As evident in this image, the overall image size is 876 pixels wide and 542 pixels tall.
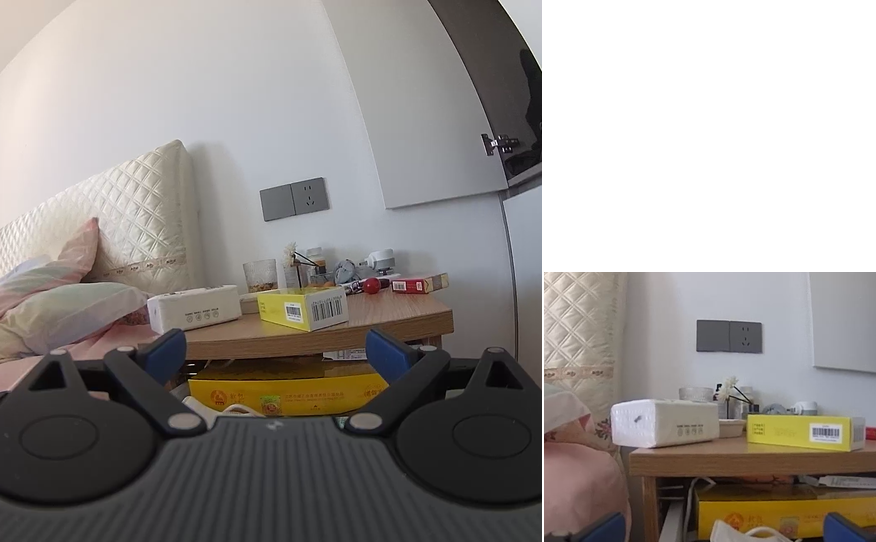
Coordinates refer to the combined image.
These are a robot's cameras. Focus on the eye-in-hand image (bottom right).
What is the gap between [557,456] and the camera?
0.413 meters

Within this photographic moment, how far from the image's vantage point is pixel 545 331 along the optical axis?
61.9 cm

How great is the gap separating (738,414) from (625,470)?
1.035ft

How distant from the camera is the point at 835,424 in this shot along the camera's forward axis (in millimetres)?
340

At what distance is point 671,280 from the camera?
0.787m

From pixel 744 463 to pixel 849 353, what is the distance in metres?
0.633

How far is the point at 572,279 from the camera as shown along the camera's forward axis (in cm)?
64.0

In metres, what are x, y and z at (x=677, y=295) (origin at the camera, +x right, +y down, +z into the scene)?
(-0.091, -0.304, 0.789)

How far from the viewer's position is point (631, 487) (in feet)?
2.425

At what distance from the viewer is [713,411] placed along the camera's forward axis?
17.99 inches

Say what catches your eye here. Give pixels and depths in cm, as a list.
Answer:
- long yellow carton [792, 511]: 33.8 cm
- white tissue pack [665, 423]: 37.1 cm
- wooden nightstand [780, 458]: 32.5 cm

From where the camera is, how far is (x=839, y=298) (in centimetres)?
79.6

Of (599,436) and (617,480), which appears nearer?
(617,480)

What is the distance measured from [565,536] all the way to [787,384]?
2.530ft

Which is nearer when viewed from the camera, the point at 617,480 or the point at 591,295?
the point at 617,480

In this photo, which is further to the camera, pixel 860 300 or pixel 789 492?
pixel 860 300

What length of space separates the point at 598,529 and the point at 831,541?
10.0 centimetres

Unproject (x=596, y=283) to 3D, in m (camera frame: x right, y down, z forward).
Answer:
(-0.273, -0.301, 0.653)
